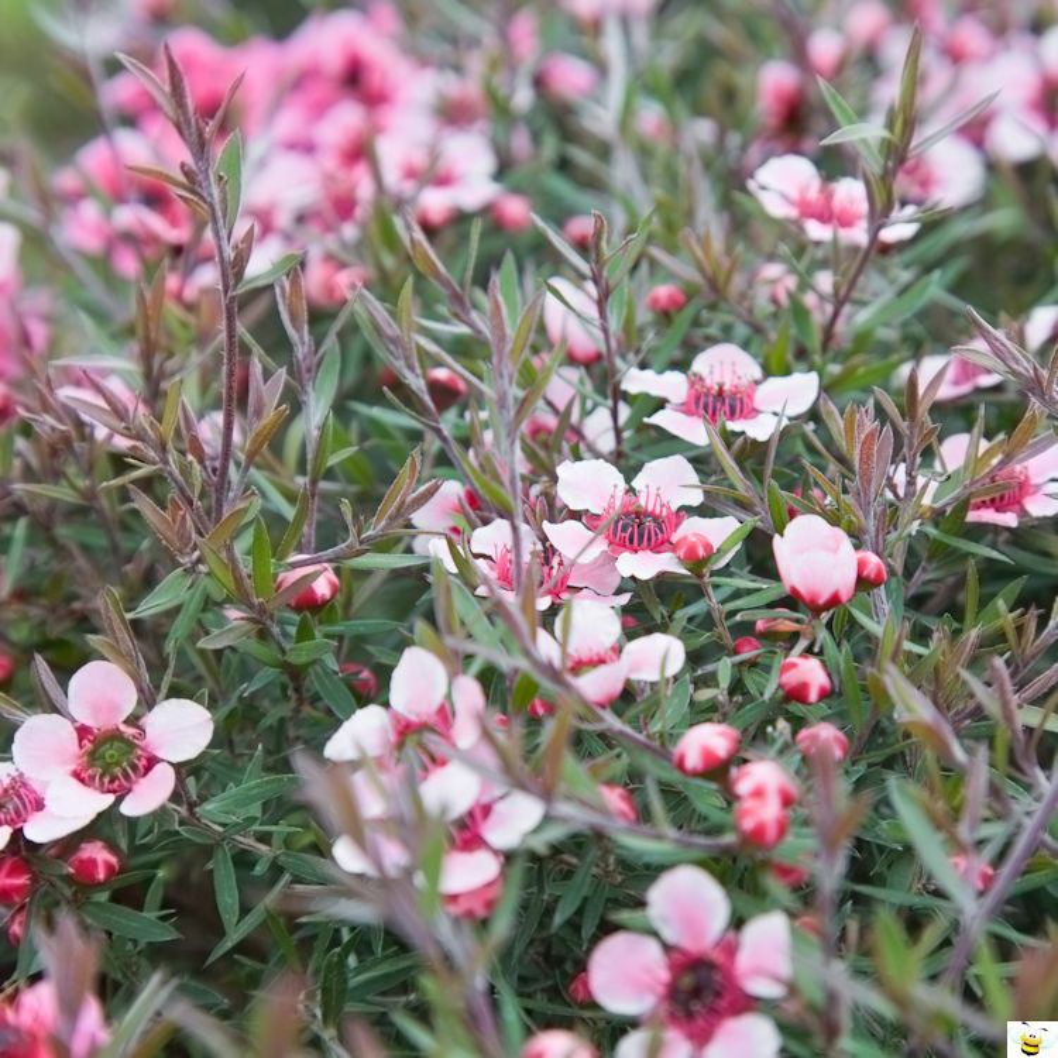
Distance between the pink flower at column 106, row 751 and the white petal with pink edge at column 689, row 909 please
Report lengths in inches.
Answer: 2.5
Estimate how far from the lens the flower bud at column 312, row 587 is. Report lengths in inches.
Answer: 8.6
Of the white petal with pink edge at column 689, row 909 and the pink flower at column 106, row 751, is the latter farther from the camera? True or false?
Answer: True
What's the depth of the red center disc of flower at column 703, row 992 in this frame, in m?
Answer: 0.182
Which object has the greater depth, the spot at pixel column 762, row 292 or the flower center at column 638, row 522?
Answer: spot at pixel column 762, row 292
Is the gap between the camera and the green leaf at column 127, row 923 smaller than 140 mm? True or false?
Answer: False
